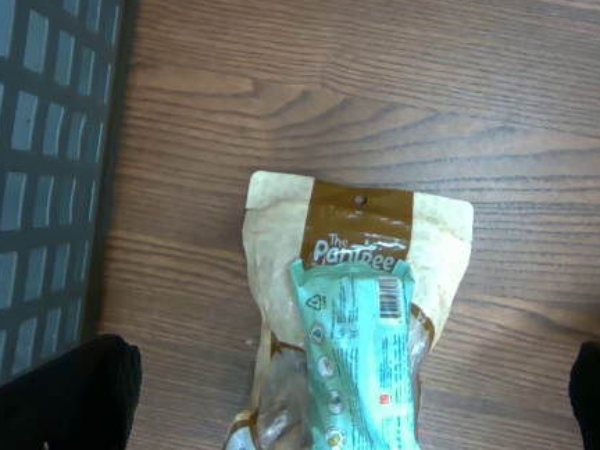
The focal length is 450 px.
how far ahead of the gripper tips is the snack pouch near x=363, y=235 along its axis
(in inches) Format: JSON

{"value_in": 7.1}

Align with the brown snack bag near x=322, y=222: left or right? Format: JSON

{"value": "left"}

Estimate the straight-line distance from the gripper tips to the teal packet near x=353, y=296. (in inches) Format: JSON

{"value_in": 6.8}

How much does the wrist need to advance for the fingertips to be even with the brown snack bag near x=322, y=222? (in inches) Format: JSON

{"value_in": 7.3}

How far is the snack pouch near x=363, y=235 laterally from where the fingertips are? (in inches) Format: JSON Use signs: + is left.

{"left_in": -0.3}

